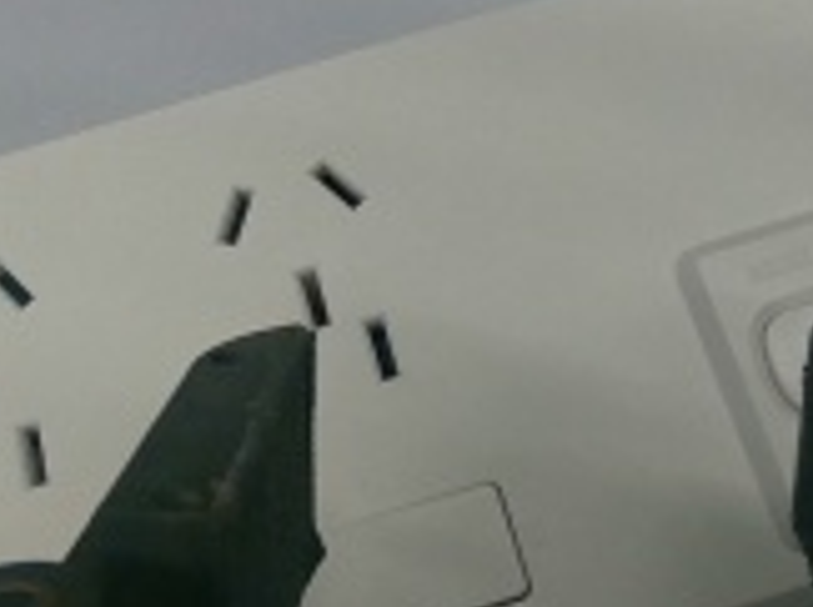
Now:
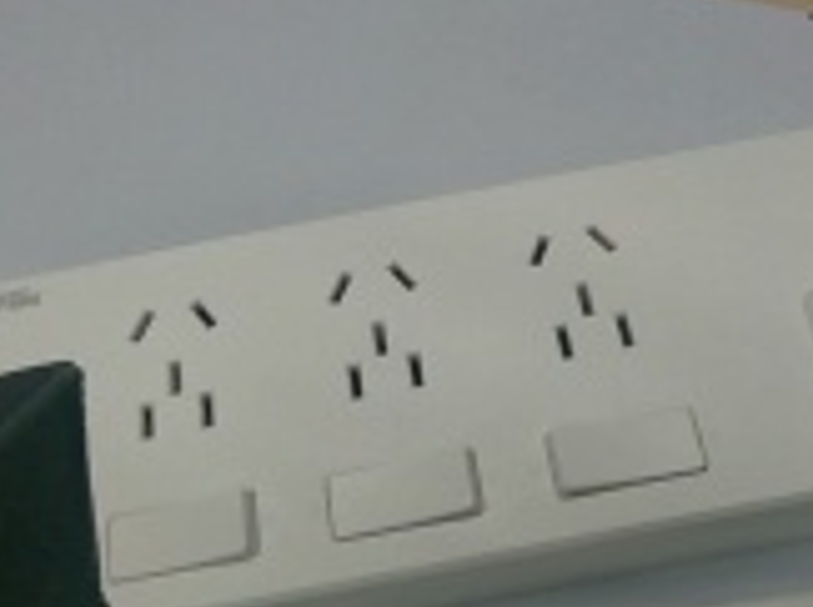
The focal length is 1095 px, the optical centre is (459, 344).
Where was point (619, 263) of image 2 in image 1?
[369, 228]
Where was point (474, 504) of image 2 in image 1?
out of view
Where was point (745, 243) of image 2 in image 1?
[576, 172]
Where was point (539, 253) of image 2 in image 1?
[235, 221]
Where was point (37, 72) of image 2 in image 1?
out of view
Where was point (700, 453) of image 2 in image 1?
[517, 567]
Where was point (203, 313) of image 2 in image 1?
out of view
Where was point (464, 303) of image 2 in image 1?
[113, 324]
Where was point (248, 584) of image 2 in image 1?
out of view
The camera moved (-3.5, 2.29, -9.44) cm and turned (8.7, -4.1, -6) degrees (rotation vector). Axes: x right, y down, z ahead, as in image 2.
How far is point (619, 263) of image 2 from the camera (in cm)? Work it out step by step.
Same point in image 1: (369, 228)
Lens distortion: small
With the camera's turn undone = (369, 228) rotated by (-8.7, 4.1, 6) degrees = (452, 390)
Parallax in x = 452 - 619 = -167 px
Pixels from centre = 452 - 459 = -7 px
Depth = (focal length · move right - pixels from centre · move ahead) / parallax = (1095 · (-3.5) - (-7) · (-9.44)) / (-167) = (-3832.5 - 66.08) / (-167) = -3898.58 / (-167) = 23.3 cm
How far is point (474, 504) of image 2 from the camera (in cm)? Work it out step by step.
Same point in image 1: out of view, so can't triangulate
Depth ≈ 20.9 cm
